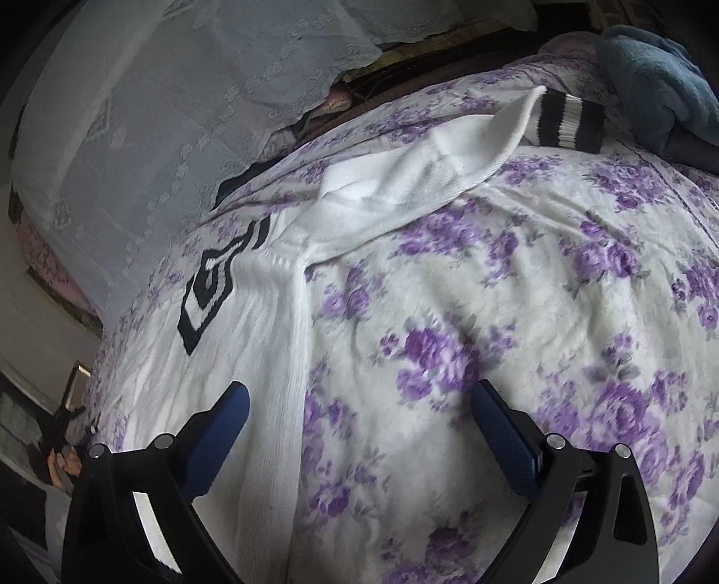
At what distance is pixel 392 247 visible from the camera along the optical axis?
187 millimetres

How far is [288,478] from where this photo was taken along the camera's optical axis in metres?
0.12

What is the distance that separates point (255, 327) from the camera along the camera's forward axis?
0.22 m

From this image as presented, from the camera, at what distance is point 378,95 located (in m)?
0.48

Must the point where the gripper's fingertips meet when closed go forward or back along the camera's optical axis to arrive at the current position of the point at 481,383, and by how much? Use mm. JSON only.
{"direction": "back", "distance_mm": 31}

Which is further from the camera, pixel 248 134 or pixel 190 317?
pixel 248 134

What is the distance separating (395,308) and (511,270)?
6.7cm

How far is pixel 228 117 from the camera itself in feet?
1.70

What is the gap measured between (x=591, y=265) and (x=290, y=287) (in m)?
0.20

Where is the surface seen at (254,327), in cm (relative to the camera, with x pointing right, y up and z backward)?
(-8.9, -1.7, -21.7)

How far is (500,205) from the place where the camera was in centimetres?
15.6

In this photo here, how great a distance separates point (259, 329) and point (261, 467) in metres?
0.11

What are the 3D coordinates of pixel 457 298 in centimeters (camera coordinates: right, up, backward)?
(4.9, 0.4, -13.6)

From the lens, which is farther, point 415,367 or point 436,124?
point 436,124

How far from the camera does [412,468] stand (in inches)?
3.97

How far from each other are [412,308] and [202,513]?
20.4 cm

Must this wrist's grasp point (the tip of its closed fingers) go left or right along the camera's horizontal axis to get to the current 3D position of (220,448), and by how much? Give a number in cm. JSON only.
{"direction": "left", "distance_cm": 5.2}

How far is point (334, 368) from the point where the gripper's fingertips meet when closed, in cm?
2.8

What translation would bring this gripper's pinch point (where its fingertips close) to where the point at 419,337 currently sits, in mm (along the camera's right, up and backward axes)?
(28, 21, -6)

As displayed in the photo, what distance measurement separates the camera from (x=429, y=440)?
104 millimetres

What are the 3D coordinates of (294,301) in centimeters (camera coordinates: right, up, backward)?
(-5.1, 0.4, -20.6)

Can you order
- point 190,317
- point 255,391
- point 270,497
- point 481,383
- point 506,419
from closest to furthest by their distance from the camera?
point 506,419
point 481,383
point 270,497
point 255,391
point 190,317

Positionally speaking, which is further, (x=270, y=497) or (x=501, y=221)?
(x=501, y=221)

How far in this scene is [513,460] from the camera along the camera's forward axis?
6.6 cm

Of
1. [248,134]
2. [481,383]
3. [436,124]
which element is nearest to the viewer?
[481,383]

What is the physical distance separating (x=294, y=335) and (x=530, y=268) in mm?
151

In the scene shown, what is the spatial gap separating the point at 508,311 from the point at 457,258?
0.05m
